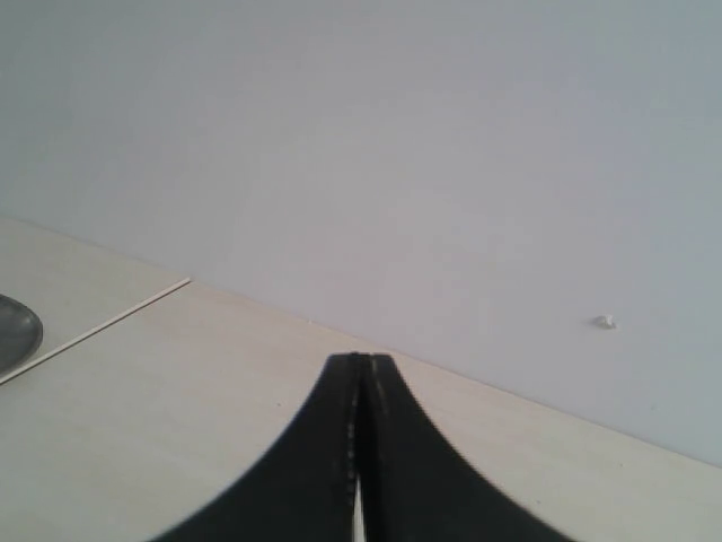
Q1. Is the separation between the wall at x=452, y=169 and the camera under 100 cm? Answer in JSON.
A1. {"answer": true}

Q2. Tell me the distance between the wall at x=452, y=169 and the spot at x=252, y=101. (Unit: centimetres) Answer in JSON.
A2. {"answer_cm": 24.7}

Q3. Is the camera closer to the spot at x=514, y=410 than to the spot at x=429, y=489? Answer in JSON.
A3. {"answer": false}

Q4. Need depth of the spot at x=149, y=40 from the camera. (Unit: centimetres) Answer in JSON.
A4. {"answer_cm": 66.0}

